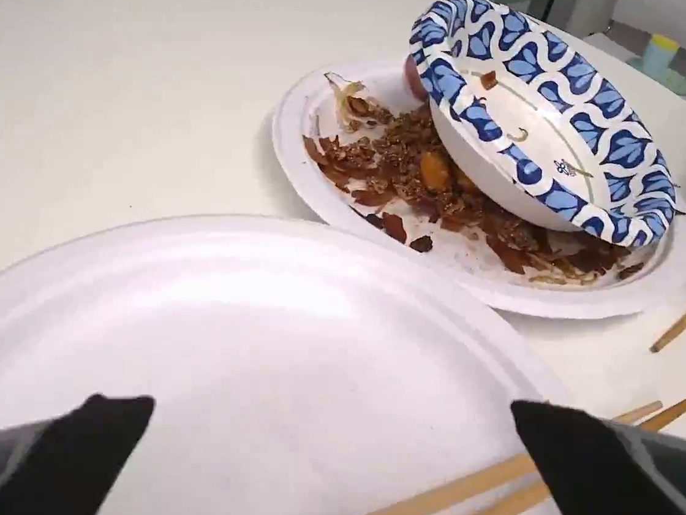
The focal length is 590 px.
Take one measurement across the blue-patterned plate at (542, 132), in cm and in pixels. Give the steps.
Real size ≈ 16.5 cm
Edge pixels: (421, 16), (653, 240)
Size in the image = √((653 - 421)² + (240 - 16)²) = 322 px
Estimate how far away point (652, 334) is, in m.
0.293
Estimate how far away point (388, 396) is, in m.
0.233
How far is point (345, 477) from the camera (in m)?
0.205
